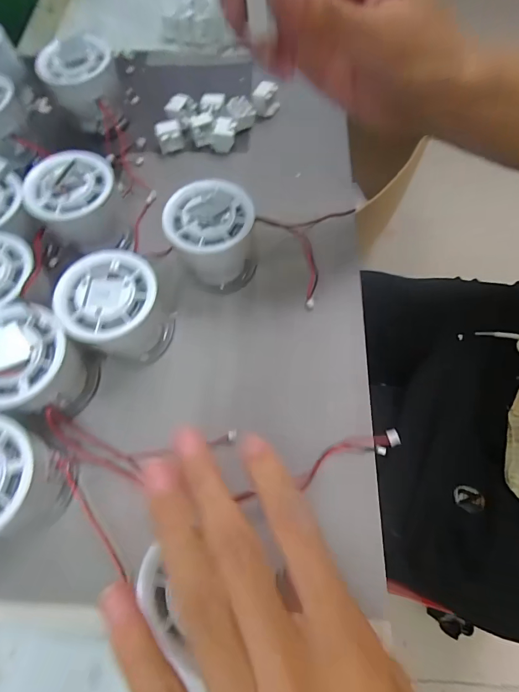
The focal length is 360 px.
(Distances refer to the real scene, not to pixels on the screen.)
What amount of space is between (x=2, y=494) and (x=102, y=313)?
0.099 m

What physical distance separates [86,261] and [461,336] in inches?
16.28

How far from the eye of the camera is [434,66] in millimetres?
172

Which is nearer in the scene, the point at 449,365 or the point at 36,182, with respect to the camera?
the point at 36,182

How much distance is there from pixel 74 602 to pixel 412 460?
0.339m

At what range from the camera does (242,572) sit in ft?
0.391

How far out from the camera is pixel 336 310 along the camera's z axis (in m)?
0.257

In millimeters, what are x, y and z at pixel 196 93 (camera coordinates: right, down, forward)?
(-74, -297, 424)

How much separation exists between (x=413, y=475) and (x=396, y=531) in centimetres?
6.0

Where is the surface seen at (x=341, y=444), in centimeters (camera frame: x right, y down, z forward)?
(5.0, 6.1, 22.2)

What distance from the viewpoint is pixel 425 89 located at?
0.185 metres

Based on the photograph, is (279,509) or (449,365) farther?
(449,365)

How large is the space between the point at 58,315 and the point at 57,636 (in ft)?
0.562

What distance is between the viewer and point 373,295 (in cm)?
54.4

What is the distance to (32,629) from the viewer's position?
0.630 ft

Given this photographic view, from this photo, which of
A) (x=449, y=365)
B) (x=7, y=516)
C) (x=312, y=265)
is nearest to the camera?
(x=7, y=516)

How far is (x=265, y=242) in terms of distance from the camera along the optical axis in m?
0.273

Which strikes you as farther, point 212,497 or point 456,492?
point 456,492

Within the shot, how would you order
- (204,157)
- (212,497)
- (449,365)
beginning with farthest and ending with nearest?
(449,365)
(204,157)
(212,497)

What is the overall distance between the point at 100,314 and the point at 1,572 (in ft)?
0.509

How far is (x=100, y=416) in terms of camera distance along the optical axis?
8.88 inches

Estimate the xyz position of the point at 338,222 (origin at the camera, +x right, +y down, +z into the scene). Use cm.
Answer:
(6.2, -9.7, 28.3)

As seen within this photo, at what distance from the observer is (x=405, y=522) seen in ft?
1.179
